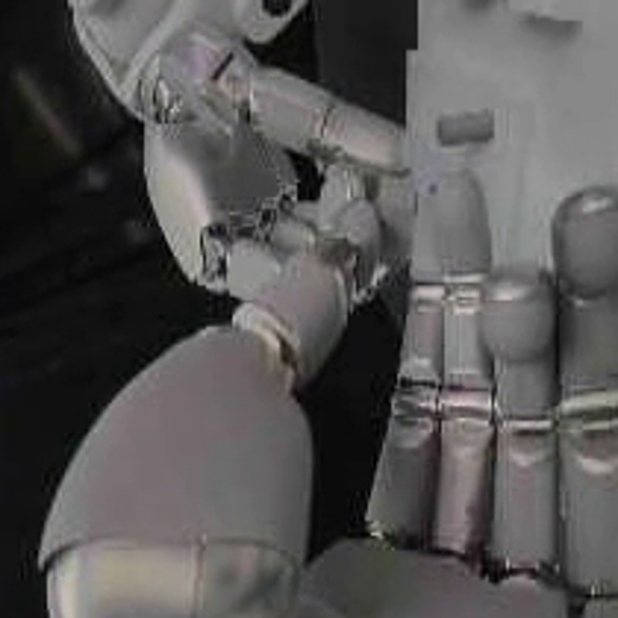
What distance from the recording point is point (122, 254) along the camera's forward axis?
1.32 meters

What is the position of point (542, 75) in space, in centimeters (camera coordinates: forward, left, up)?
(18.5, -12.9, 10.8)

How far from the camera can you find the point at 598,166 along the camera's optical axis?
16.3 centimetres

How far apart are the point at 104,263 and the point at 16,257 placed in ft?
1.03

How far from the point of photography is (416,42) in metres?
0.32

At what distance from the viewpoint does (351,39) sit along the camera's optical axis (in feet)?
1.50

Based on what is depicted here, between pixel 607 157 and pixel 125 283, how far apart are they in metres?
1.43

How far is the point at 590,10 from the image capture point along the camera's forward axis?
140 millimetres

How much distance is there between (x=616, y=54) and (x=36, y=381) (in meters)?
1.41

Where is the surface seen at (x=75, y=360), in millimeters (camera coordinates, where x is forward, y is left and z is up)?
(1130, 731, -124)

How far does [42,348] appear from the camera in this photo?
1.18 m

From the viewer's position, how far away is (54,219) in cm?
113.9

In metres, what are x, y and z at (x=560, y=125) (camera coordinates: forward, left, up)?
(0.183, -0.137, 0.083)

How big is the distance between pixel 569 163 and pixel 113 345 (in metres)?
1.24

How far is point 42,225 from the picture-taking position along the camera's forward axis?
1.13m

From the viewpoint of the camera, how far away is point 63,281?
50.83 inches
